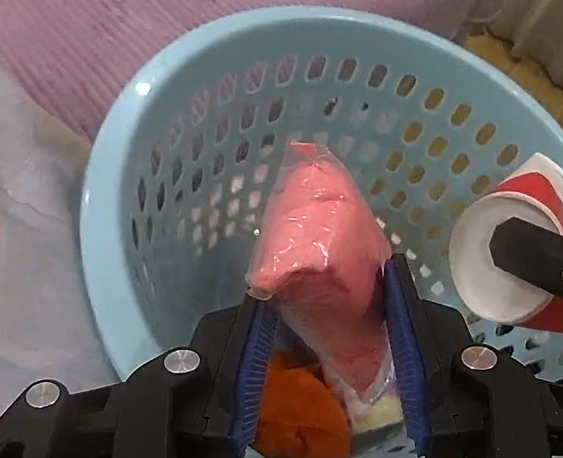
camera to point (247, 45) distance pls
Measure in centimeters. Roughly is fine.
22

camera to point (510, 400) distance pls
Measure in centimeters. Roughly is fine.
7

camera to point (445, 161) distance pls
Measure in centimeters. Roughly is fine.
31

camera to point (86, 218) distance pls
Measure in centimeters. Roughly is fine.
15

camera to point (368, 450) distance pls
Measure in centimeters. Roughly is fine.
31

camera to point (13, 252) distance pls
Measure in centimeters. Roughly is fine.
13

